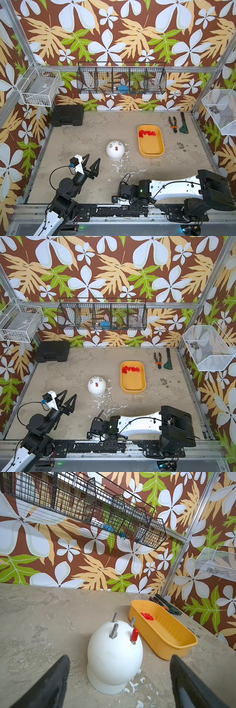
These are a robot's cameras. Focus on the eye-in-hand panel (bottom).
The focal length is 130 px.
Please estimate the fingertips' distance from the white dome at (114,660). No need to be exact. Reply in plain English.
The distance separating the white dome at (114,660) from the fingertips is 15 cm.

